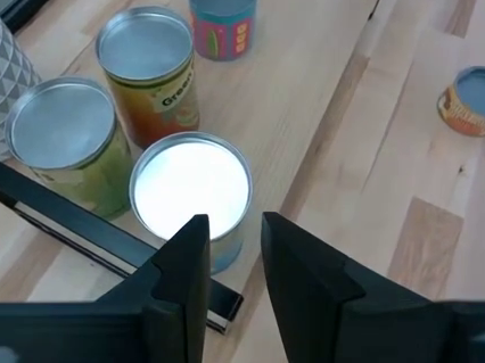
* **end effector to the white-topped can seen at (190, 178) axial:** 101 mm
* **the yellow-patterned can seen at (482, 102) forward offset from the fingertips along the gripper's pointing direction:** 263 mm
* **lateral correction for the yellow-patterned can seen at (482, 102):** 266 mm to the right
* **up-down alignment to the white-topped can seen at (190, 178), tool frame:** 24 mm down
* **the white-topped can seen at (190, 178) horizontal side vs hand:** left
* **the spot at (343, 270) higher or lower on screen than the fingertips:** lower
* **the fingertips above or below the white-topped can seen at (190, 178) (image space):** below
